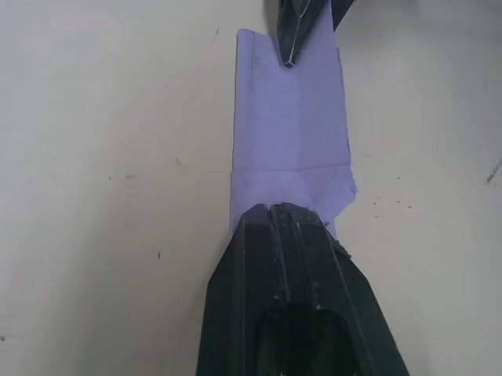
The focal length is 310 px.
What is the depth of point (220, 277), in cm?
6.8
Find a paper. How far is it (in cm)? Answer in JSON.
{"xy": [292, 153], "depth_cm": 11.3}
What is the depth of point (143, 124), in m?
0.12
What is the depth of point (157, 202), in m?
0.10
